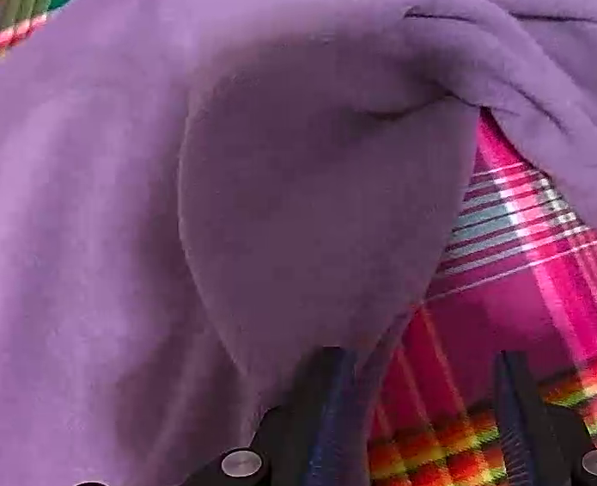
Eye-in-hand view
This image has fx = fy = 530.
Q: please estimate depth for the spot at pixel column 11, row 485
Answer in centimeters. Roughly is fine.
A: 13
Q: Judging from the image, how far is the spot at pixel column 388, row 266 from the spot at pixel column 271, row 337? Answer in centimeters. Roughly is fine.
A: 4
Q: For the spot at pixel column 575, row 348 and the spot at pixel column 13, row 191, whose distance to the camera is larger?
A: spot at pixel column 13, row 191
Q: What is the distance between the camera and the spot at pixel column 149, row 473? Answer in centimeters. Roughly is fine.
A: 13
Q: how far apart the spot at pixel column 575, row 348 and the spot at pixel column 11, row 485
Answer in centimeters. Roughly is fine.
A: 17
